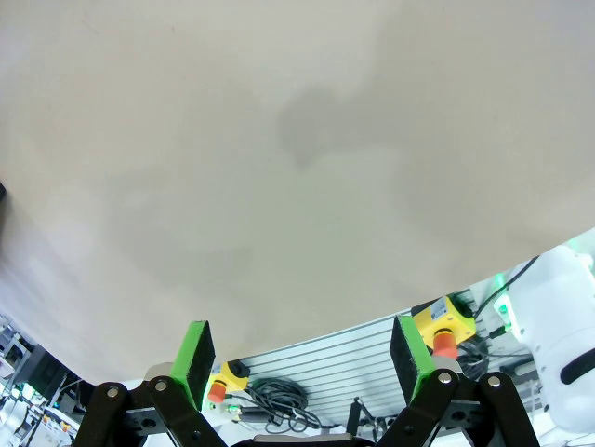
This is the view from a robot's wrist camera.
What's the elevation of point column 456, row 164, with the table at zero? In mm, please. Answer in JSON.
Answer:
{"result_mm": 0}
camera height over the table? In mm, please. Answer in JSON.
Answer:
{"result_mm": 238}
